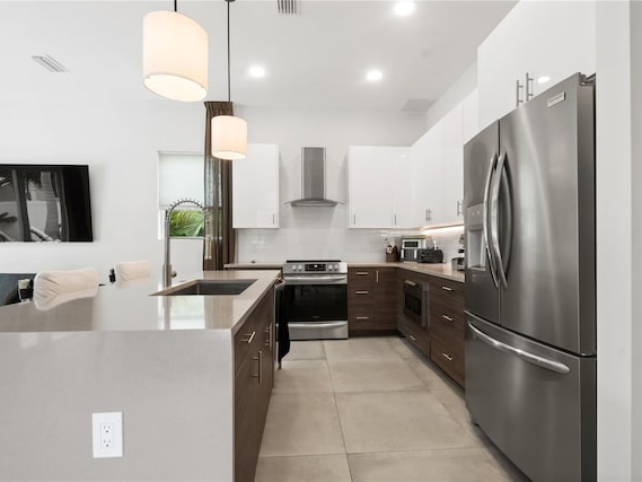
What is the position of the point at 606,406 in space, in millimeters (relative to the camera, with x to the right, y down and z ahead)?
(983, 571, 1183)

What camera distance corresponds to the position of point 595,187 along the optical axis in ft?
4.28

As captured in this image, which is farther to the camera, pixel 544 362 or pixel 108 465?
pixel 544 362

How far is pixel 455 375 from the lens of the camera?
8.63 feet

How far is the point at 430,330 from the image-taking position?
3145mm

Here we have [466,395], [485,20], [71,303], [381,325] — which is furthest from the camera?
[381,325]

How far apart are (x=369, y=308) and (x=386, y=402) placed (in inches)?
71.5

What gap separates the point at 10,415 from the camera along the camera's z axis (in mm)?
938

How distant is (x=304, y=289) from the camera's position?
4.17m

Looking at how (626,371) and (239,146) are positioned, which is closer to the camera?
(626,371)

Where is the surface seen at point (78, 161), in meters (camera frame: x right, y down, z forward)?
(-3.17, -1.03, 4.65)

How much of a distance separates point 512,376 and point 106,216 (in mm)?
4925

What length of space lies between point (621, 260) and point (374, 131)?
163 inches

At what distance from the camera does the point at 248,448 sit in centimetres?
137

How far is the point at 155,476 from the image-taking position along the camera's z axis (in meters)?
0.95

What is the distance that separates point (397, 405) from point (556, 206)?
171 cm

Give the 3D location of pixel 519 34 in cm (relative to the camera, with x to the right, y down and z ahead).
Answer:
(112, -116, 194)

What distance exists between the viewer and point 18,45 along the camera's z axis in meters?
3.38

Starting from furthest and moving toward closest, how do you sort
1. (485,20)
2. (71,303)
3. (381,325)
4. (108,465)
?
(381,325)
(485,20)
(71,303)
(108,465)

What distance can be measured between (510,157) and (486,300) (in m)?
0.76

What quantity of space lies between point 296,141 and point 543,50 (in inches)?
137

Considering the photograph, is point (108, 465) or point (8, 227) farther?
point (8, 227)

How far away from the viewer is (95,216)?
4.68 meters
